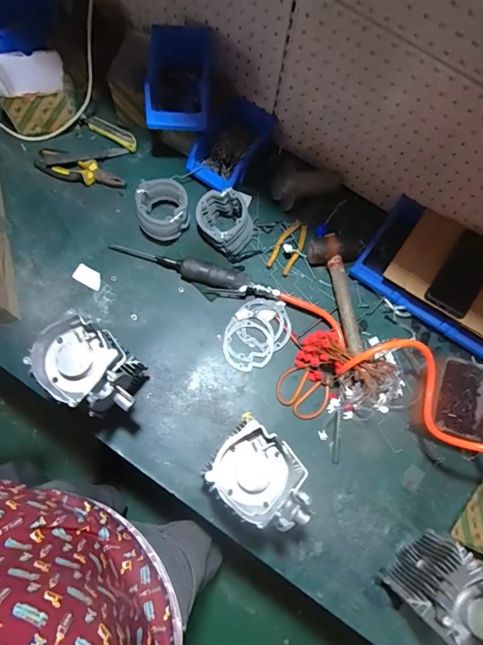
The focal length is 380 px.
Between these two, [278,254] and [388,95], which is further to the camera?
[278,254]

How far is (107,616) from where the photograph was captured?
0.244 m

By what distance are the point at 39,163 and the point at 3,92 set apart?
0.125 m

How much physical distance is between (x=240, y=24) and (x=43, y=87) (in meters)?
0.439

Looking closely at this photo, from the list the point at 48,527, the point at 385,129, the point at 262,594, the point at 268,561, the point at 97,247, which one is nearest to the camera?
the point at 48,527

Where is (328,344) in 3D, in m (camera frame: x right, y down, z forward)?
(0.160, 0.045, 0.712)

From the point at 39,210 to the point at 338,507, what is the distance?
0.851m

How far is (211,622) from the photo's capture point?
1191 mm

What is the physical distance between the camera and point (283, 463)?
54.3cm

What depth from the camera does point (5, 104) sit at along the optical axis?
78.2cm

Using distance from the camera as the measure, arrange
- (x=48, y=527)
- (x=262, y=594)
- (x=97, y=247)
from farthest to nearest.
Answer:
(x=262, y=594), (x=97, y=247), (x=48, y=527)

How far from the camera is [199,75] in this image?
2.746 ft

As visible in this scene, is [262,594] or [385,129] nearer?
[385,129]

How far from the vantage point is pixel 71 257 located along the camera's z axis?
79.3cm

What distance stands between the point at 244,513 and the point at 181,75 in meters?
0.841

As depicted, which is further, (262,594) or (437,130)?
(262,594)

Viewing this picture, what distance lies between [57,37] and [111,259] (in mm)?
449

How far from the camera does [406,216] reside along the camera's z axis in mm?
806

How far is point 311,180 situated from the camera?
0.852 metres

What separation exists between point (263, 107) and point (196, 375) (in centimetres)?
59.1

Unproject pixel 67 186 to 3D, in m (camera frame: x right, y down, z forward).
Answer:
(-0.379, -0.288, 0.856)

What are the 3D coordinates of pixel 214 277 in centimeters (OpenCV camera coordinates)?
(-5.5, -8.4, 77.9)

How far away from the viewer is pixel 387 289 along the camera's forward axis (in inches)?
31.41
